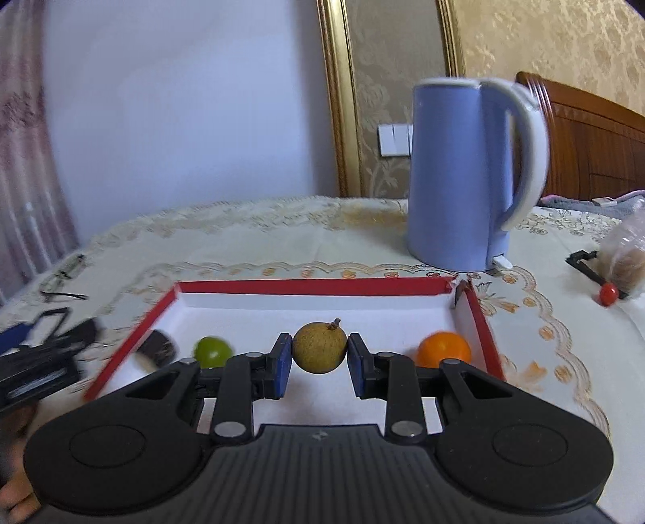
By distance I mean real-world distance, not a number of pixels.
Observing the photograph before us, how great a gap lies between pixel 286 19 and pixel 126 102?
64.7cm

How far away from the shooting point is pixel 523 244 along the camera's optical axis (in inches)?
15.20

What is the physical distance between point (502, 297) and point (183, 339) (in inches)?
13.86

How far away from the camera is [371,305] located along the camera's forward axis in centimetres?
29.9

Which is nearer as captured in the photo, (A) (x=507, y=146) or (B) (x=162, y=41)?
(A) (x=507, y=146)

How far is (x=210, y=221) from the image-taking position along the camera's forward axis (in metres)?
0.621

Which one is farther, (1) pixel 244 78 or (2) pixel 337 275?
(1) pixel 244 78

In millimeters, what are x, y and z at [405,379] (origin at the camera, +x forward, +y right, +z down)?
(79, 25, 31)

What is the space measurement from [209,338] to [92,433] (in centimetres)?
20.6

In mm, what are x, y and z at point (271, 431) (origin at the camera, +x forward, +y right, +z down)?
(56, -10, 34)

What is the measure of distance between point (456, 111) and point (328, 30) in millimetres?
628

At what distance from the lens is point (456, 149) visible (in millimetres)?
290

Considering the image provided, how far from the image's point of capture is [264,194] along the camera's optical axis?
39.52 inches

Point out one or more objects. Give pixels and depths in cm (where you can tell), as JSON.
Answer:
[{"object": "small brown fruit", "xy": [318, 347], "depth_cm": 12.7}, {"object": "green fruit", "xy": [213, 351], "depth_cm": 23.5}, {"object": "blue kettle", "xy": [464, 173], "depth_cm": 29.8}, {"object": "orange", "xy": [443, 347], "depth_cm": 20.2}, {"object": "bag", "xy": [626, 250]}, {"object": "red-rimmed tray", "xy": [310, 285], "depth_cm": 30.6}]

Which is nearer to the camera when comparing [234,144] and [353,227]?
[353,227]

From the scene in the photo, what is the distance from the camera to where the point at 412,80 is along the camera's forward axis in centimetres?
71.9

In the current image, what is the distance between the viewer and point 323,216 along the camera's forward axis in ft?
1.858

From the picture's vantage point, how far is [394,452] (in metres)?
0.049
